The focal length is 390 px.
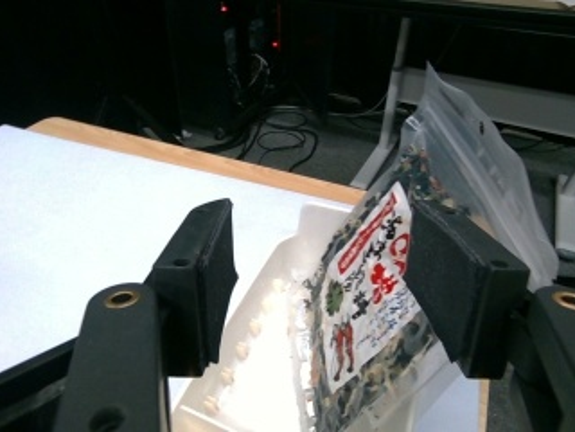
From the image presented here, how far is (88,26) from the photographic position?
4.513 ft

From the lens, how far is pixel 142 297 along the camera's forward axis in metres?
0.07

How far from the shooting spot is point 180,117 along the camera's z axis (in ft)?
5.26

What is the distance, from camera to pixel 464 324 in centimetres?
7.7

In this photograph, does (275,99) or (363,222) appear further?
(275,99)

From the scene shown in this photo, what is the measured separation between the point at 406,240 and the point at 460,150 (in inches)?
2.40

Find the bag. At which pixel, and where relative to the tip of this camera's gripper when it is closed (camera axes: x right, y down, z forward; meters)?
(374, 297), offset (0.047, 0.046, 0.138)

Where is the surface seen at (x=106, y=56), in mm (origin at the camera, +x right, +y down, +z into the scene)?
(-666, -588, 1433)

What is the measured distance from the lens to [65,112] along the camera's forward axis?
1.46 m

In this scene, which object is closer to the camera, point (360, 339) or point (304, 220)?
point (360, 339)

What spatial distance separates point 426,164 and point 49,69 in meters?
1.51

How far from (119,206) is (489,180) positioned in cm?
43.8

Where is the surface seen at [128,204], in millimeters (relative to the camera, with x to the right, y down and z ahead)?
(-204, -15, 501)

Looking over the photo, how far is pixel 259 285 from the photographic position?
13.85 inches

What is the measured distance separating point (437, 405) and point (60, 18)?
157.3cm

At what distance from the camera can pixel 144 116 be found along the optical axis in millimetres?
1607

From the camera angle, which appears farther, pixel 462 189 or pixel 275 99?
pixel 275 99

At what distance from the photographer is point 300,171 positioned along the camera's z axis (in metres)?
1.63
